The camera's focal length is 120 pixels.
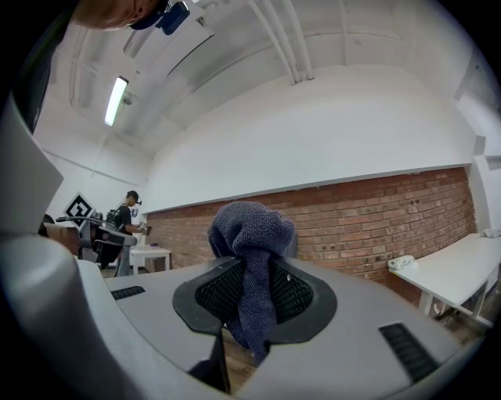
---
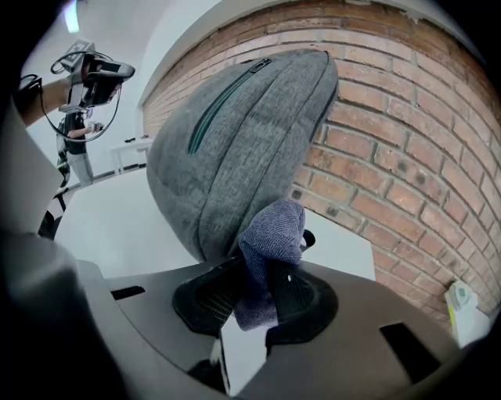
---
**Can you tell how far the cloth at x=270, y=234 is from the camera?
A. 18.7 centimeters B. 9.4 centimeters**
B

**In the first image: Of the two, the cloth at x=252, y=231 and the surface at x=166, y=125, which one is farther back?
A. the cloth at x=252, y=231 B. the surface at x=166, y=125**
B

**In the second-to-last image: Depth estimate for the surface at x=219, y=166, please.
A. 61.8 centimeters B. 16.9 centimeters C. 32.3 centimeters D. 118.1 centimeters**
D

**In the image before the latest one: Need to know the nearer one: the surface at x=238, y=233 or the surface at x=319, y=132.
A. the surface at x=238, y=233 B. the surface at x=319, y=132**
A

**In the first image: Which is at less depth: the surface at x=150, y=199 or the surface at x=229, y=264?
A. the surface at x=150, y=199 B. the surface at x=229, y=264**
B

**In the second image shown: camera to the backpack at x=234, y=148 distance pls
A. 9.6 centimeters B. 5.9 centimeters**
A

